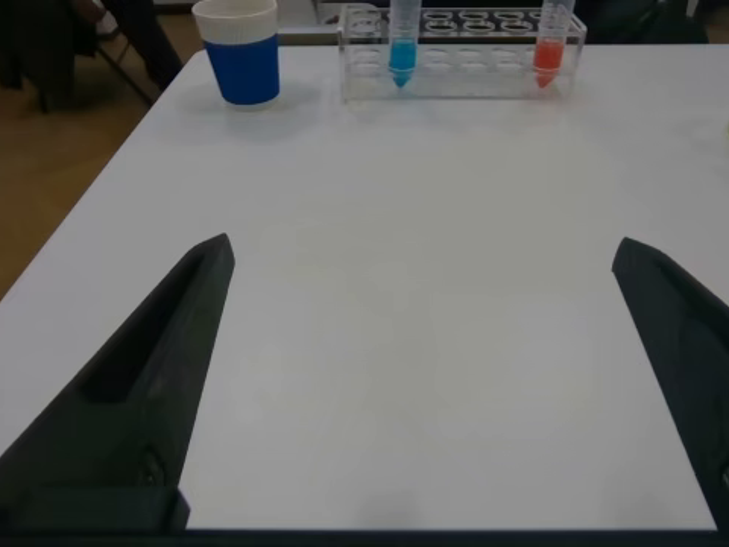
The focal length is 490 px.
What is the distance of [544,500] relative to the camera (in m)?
0.216

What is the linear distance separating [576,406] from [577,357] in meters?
0.032

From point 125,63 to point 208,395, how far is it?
2774mm

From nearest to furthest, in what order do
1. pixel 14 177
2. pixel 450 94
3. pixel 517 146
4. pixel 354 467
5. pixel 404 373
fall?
pixel 354 467 → pixel 404 373 → pixel 517 146 → pixel 450 94 → pixel 14 177

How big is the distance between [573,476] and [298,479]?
12.7 centimetres

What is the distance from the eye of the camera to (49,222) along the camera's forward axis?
61.95 inches

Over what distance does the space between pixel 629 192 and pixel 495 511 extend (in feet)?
0.925

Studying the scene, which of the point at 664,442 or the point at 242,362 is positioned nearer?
the point at 664,442

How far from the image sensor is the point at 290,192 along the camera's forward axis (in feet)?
1.285

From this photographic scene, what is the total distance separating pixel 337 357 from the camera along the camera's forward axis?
27.6 centimetres

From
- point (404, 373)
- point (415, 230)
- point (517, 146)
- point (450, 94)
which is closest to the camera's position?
point (404, 373)

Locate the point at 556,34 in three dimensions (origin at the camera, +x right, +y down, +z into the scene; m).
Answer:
(0.187, -0.232, 0.466)

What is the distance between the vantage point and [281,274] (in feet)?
1.065

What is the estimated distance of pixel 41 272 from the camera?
0.333 meters

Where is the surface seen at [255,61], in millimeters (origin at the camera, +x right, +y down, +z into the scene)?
(-101, -198, 462)

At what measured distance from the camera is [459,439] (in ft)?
0.779

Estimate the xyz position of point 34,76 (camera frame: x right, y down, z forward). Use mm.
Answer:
(-1334, -795, 2022)

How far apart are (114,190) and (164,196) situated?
0.044 meters

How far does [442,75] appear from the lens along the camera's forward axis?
49.5cm

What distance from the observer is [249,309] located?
0.998 feet

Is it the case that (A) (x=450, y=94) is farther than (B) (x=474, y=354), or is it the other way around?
(A) (x=450, y=94)

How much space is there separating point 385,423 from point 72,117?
7.696 ft

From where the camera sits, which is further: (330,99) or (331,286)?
(330,99)
